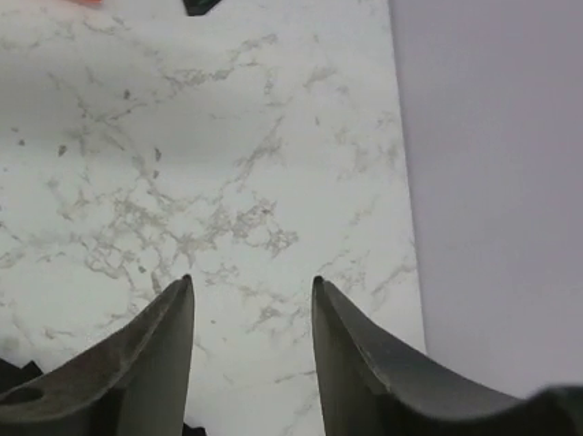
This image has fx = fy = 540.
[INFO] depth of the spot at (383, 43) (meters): 0.772
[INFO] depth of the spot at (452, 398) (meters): 0.072
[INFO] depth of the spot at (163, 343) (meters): 0.099
